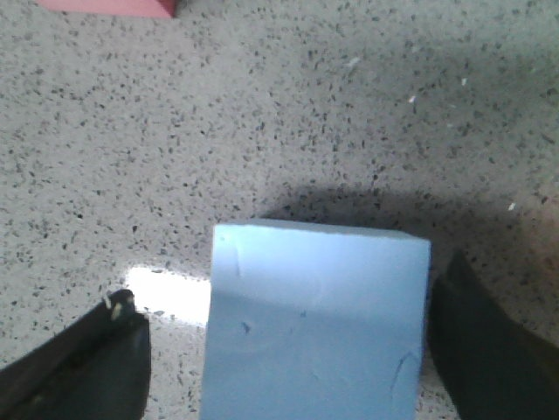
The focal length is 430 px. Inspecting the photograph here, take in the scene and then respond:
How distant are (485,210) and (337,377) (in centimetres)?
9.4

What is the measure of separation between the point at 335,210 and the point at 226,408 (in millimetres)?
87

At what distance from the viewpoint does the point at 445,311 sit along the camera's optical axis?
10.6 cm

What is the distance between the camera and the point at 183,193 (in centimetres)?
18.7

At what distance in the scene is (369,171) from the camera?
0.176 m

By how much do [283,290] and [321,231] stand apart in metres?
0.020

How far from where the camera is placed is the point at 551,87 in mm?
167

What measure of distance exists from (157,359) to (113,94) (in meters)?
0.117

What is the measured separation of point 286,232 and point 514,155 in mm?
105

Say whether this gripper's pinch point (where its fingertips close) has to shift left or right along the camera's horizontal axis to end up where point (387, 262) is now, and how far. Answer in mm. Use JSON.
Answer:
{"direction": "right", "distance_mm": 27}

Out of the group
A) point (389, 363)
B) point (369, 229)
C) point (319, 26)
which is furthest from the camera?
point (319, 26)

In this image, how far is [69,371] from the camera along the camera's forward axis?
0.080 metres

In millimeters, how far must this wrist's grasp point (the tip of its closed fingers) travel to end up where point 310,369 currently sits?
16

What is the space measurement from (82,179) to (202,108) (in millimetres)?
63

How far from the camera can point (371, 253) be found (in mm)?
117

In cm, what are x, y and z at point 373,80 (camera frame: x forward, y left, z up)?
(17.7, -4.0, 4.9)

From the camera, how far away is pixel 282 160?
7.14 inches

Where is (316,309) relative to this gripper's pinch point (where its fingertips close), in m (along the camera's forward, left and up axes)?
(0.002, -0.008, 0.002)

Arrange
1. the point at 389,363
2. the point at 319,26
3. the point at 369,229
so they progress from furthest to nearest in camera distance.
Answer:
the point at 319,26
the point at 369,229
the point at 389,363

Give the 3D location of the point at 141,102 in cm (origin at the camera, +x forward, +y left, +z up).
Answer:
(19.2, 6.0, 4.3)

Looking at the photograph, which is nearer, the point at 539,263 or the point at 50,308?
the point at 539,263

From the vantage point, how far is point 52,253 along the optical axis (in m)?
0.195

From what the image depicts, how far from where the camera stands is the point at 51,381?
0.245 feet

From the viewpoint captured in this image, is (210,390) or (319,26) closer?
(210,390)

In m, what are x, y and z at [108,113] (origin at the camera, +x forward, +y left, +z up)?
(0.194, 0.075, 0.039)

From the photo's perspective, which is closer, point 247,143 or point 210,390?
point 210,390

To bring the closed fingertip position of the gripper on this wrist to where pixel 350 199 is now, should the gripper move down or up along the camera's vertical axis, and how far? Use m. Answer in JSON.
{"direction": "up", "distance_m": 0.032}
